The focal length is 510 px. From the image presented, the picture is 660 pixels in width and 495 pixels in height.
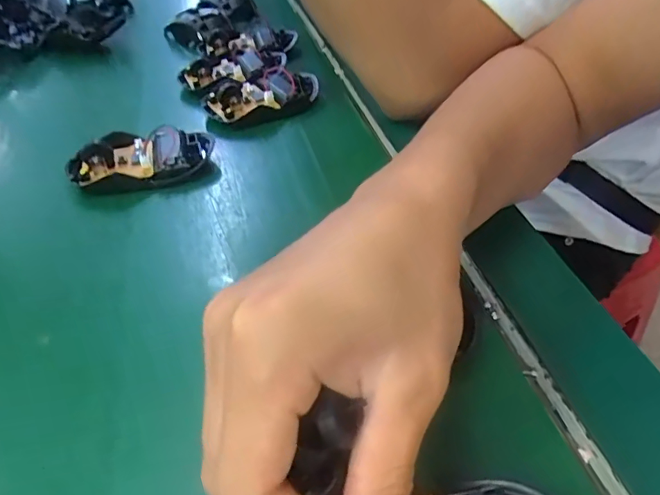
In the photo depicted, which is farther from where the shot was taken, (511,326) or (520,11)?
(520,11)

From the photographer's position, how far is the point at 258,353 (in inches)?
5.11

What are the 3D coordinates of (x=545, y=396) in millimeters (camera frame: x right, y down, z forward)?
(95, 66, 224)

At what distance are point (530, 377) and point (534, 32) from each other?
22.8 cm

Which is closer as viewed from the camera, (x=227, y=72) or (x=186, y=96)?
(x=186, y=96)

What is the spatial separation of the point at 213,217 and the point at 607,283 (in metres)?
0.488

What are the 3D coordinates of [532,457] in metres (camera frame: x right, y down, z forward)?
(0.124, 0.128, 0.310)

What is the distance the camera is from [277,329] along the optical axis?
132 mm

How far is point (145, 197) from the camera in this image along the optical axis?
334 mm

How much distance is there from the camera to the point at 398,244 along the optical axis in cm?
15.3

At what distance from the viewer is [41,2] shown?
0.576 metres

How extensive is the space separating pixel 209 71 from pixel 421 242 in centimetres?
35.3

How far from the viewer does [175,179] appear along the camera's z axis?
33.7 centimetres

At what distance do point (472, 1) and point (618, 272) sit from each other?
35.3 cm

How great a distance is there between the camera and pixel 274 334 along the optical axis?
0.432 ft

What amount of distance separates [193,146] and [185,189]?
3.2cm

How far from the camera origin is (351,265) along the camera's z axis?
14.6 centimetres

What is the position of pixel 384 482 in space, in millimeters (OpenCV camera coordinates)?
(16, 67, 145)

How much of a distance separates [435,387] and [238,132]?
11.46 inches

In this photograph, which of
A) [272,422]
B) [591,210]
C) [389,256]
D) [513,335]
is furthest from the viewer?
[591,210]

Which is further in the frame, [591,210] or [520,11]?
[591,210]

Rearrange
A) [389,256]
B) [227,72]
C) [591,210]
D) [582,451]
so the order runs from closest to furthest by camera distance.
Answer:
[389,256] → [582,451] → [227,72] → [591,210]

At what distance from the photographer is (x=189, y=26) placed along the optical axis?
55.5cm
